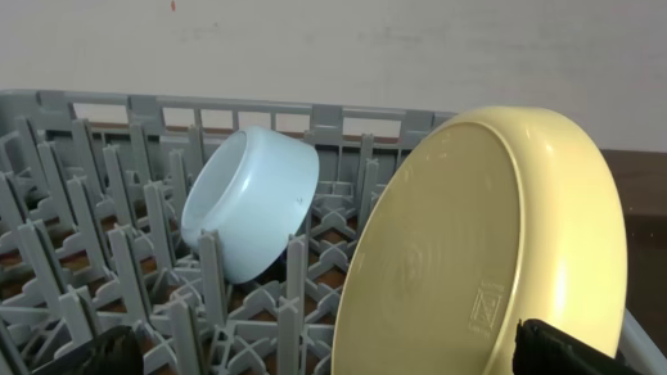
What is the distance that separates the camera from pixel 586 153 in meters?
0.14

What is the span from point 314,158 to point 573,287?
7.94 inches

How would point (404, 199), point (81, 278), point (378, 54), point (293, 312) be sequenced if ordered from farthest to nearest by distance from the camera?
point (378, 54) > point (81, 278) > point (404, 199) > point (293, 312)

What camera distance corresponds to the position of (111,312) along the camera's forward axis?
0.29m

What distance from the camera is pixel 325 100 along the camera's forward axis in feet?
1.92

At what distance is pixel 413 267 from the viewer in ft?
0.63

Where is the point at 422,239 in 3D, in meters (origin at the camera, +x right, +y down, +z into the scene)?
(0.040, 0.024, 0.192)

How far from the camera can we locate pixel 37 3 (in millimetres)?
507

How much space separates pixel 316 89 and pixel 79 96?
28.7cm

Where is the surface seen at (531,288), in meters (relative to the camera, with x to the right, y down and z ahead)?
(0.055, 0.028, 0.115)

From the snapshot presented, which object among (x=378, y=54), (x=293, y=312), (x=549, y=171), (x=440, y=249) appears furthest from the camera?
(x=378, y=54)

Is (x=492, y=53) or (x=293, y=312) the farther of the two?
(x=492, y=53)

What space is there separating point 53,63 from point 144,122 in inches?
9.15

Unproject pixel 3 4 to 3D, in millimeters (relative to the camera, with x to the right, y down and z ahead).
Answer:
(-408, -226, 506)

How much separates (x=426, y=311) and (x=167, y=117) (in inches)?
16.97

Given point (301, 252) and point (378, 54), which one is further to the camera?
point (378, 54)

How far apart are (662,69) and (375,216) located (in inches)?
21.94

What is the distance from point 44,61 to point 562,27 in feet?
2.23

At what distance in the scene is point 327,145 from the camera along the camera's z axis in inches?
17.71

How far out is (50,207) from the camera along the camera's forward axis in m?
0.38

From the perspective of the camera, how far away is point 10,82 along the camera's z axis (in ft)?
1.83

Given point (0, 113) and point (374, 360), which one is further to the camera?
point (0, 113)

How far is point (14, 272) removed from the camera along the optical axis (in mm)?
314
